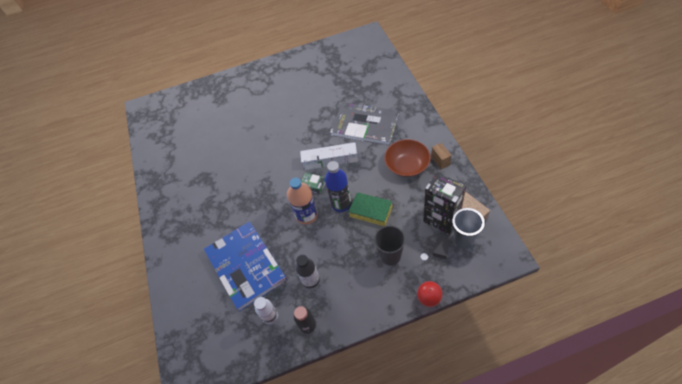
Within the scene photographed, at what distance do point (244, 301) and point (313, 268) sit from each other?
0.704 feet

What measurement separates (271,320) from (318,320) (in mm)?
123

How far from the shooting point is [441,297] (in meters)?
1.17

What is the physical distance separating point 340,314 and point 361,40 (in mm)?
1082

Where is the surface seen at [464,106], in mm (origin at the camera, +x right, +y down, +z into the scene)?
(627, -433, 2354)

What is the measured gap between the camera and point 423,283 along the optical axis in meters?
1.19

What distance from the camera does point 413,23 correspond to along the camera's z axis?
2752 millimetres

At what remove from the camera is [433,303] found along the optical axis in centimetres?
116.2

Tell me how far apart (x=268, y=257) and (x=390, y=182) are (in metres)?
0.43

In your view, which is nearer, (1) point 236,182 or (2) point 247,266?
(2) point 247,266

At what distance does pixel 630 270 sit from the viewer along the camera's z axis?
70.66 inches

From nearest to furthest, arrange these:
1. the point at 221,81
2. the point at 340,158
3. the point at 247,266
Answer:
the point at 247,266 < the point at 340,158 < the point at 221,81

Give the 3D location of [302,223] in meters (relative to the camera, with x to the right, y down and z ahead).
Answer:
(-0.113, 0.093, 1.379)

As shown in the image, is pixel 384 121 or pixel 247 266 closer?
pixel 247 266

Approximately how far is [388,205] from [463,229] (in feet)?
0.73

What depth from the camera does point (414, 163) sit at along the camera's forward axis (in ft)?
4.76

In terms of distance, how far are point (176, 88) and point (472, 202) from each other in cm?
116.8

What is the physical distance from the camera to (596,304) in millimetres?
1739

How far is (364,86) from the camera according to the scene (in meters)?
1.66

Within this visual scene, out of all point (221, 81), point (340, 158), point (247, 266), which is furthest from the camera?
point (221, 81)

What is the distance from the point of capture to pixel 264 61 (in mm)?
1797

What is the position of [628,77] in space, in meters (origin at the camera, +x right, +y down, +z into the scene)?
(1.467, -0.585, 2.335)
